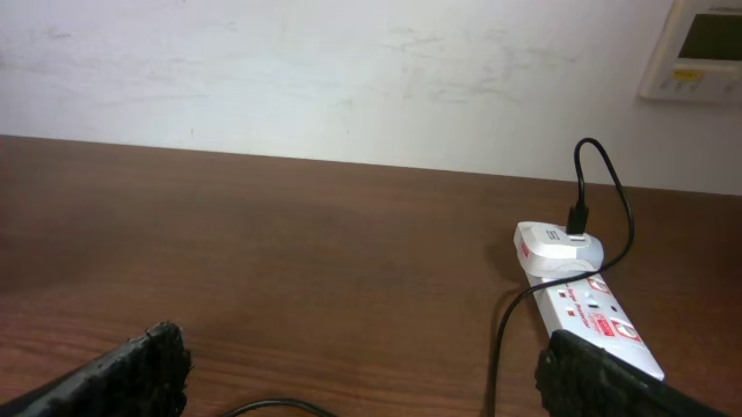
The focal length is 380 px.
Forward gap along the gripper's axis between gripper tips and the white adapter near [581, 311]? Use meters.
The white adapter near [581, 311] is 0.177 meters ahead.
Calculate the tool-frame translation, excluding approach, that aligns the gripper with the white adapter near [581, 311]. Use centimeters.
Move the gripper 17.7 centimeters right and 13.7 centimeters down.
